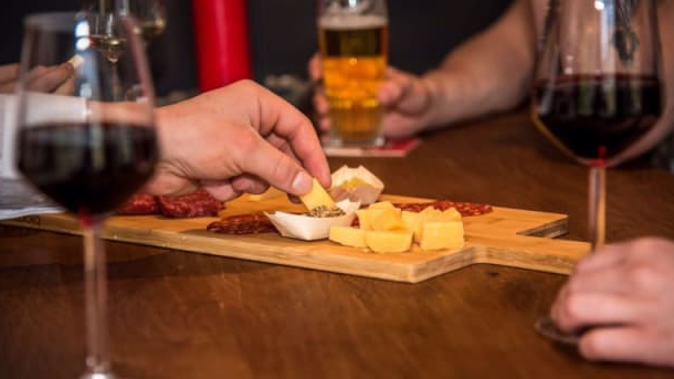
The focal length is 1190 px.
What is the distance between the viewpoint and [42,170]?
3.23 ft

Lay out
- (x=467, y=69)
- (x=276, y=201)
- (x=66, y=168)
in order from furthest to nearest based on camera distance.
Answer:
(x=467, y=69) → (x=276, y=201) → (x=66, y=168)

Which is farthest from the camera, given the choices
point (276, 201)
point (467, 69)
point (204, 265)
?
point (467, 69)

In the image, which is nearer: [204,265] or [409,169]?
[204,265]

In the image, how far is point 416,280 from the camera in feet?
4.57

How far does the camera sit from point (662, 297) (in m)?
1.07

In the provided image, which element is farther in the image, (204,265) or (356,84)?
(356,84)

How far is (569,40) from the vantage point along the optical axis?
1142mm

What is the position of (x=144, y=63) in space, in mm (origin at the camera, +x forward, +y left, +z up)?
(1002, 162, 106)

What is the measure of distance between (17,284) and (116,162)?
1.65 feet

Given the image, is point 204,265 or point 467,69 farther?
point 467,69

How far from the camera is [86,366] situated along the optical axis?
1.13 metres

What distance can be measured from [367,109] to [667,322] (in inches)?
56.5

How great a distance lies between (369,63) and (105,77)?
142 centimetres

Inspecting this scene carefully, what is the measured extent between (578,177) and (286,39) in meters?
1.54

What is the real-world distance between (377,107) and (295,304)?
119cm

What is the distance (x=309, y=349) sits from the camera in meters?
1.16

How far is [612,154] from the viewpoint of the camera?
47.4 inches

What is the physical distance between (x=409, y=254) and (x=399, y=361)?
0.35 m

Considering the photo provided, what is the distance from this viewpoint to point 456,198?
1.91m

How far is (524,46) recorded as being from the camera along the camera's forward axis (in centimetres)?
289

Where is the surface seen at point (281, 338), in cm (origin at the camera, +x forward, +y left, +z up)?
(119, 6, -15)

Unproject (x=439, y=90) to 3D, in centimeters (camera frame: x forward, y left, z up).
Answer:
(268, -23, 22)
